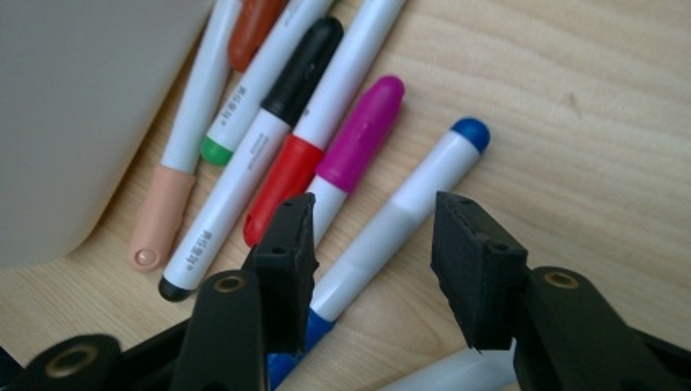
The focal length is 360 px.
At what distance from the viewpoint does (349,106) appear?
148 mm

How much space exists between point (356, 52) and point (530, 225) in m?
0.09

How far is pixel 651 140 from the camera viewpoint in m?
0.12

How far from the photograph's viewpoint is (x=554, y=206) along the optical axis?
12.6 cm

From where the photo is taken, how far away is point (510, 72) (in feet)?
0.44

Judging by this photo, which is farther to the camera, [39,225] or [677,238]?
[39,225]

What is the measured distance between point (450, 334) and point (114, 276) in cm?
15.5

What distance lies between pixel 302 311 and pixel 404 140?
0.09 m

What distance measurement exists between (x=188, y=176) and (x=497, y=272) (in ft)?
0.43

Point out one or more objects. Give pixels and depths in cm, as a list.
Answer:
- worktop (587, 98): 12.7 cm
- markers (359, 139): 13.1 cm

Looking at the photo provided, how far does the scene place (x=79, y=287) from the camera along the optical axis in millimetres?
174

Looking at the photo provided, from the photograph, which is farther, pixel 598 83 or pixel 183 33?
pixel 183 33

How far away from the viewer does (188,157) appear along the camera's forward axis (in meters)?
0.15

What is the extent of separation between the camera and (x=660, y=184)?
118mm

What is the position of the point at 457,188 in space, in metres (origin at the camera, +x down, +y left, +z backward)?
(-0.003, -0.043, -0.135)

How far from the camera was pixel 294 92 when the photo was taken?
0.14 meters

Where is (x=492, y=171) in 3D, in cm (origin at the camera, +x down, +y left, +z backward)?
(-0.9, -5.5, -13.2)

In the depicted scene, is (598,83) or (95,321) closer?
(598,83)
